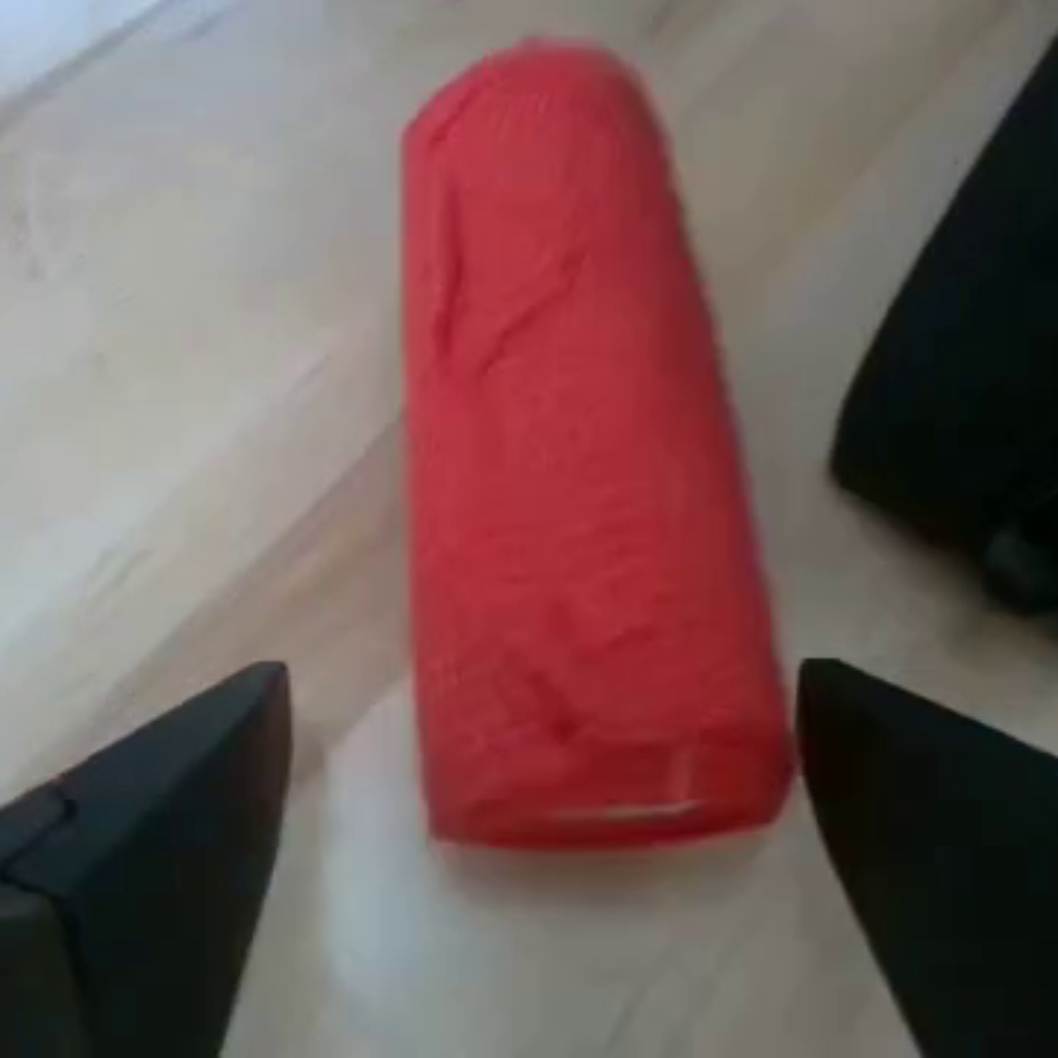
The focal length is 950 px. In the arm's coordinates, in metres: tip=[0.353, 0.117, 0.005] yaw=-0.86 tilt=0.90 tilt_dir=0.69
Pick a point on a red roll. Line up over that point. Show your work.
Red roll: at (571, 468)
Going straight down, the gripper lands at: (559, 704)
Gap right in the picture ≈ 0.001 m
Gap up in the picture ≈ 0.021 m
Picture right, in the arm's axes = (cos(yaw), sin(yaw)) = (cos(-0.86), sin(-0.86)) = (0.652, -0.758)
Picture up, in the arm's axes = (-sin(yaw), cos(yaw)) = (0.758, 0.652)
Move = gap right × picture right + gap up × picture up = 0.001 × (0.652, -0.758) + 0.021 × (0.758, 0.652) = (0.017, 0.013) m
Target = tip + move = (0.353, 0.117) + (0.017, 0.013) = (0.370, 0.130) m
Distance to move = √(0.017² + 0.013²) = 0.021 m
Lined up before the move (within 0.02 m)? 0.021 ≥ 0.02, so no
